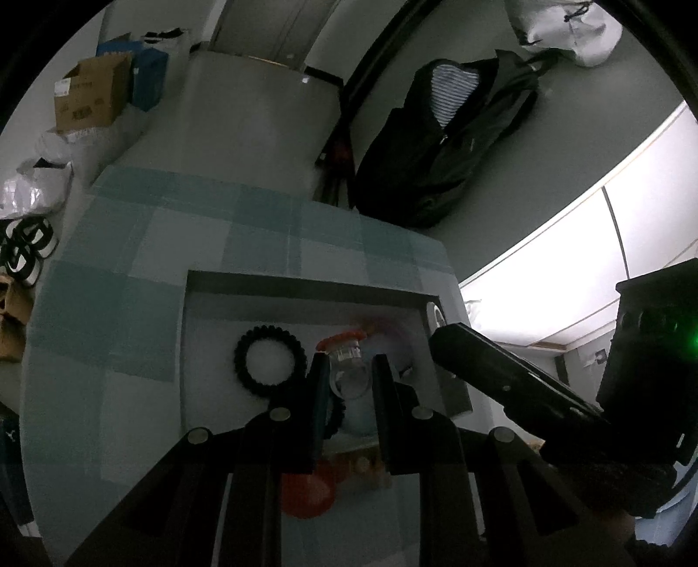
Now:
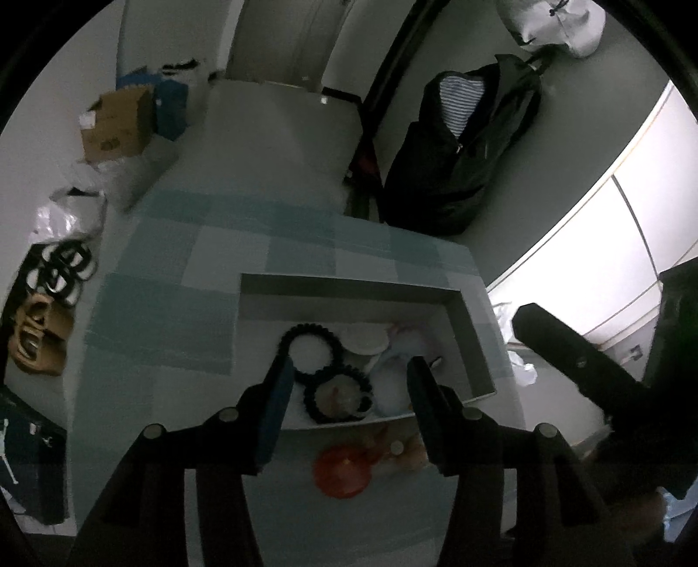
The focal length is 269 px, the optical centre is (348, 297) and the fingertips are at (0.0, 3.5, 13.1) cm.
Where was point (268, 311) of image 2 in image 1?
[224, 309]
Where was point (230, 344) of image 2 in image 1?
[174, 347]
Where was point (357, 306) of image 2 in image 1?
[324, 308]
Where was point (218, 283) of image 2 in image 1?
[167, 274]
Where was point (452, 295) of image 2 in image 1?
[427, 300]
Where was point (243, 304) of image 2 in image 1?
[192, 301]
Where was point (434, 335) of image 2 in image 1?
[406, 340]
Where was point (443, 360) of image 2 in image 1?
[413, 368]
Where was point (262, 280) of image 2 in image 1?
[214, 276]
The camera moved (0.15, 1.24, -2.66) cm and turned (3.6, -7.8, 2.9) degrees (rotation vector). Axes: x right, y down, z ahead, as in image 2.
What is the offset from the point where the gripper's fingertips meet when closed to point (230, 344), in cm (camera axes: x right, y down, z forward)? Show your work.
Match in image 1: (174, 347)
Lens distortion: too large to triangulate
Estimated depth ≈ 19.0 cm
Right of the camera ≈ -9.0 cm
Down from the camera ≈ 3.6 cm
Offset = (right, down, depth) - fingertips = (-9.0, 3.6, 19.0) - (0.0, 3.5, 13.1) = (-9.0, 0.1, 5.9) cm
Would the fingertips close on that exact spot? no
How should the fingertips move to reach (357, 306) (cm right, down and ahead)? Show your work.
Match in image 1: (324, 308)
Lens distortion: small
Without the rotation = (324, 308) rotated by (-3.6, 7.8, -2.9) degrees = (362, 325)
Disparity in y = 325 - 306 = 19 px
Pixels from centre = 325 - 297 = 28 px
Depth = (focal length · move down - pixels from centre · move ahead) / disparity = (269 · 1.24 - 28 · (-2.66)) / 19 = (333.56 - (-74.48)) / 19 = 408.04 / 19 = 21.5 cm
Right of the camera = (x - centre x) · depth / focal length = (357 - 348) · 21.5 / 269 = 0.7 cm
Down from the camera = (y - centre y) · depth / focal length = (306 - 297) · 21.5 / 269 = 0.7 cm
Offset = (right, down, depth) - fingertips = (0.7, 0.7, 21.5) - (0.0, 3.5, 13.1) = (0.7, -2.8, 8.4) cm
Would the fingertips close on that exact spot? no
